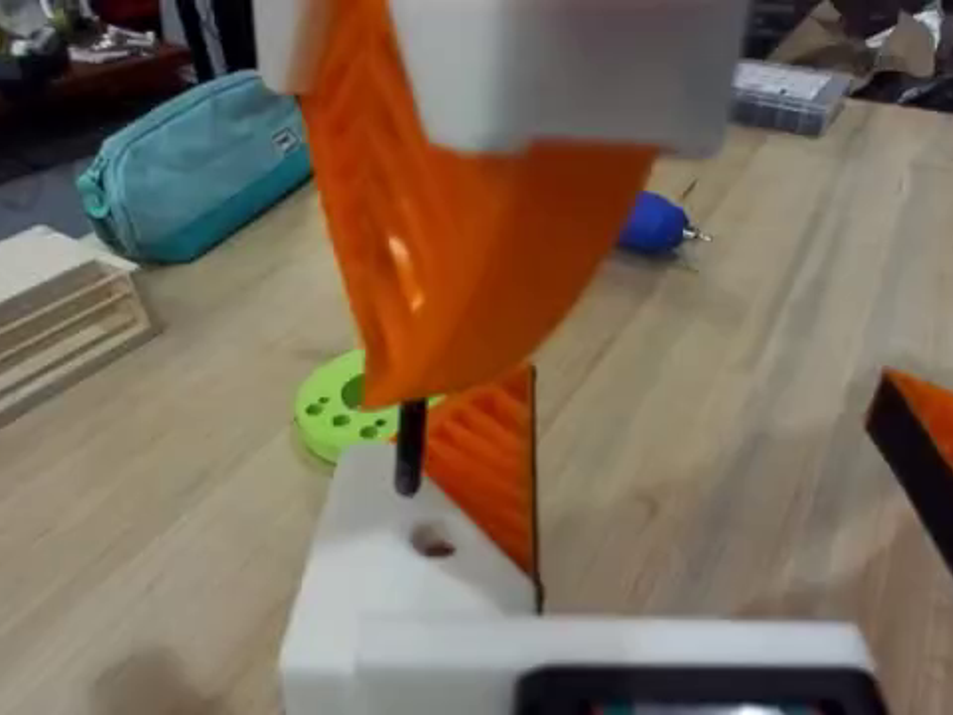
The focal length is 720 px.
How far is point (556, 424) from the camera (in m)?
0.424
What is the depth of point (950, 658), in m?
0.309
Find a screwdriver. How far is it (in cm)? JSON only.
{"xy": [662, 229], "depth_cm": 54.7}
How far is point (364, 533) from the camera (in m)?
0.114
